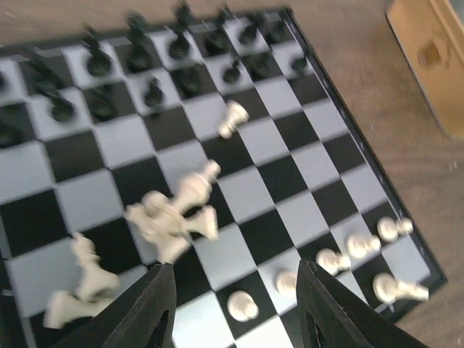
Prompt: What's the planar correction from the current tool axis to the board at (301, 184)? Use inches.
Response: It's 2.0in right and 1.0in down.

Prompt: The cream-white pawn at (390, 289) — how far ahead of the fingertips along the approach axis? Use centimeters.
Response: 6.9cm forward.

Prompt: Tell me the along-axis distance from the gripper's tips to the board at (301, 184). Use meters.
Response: 0.120m ahead.

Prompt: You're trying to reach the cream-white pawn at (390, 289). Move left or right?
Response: The cream-white pawn at (390, 289)? right.

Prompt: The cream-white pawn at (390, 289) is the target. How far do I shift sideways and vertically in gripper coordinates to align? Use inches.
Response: Move the gripper 4.1in right and 3.1in down.

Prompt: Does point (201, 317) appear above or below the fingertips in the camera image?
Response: In the camera image, point (201, 317) is below the fingertips.

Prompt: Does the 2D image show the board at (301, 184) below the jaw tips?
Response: No.

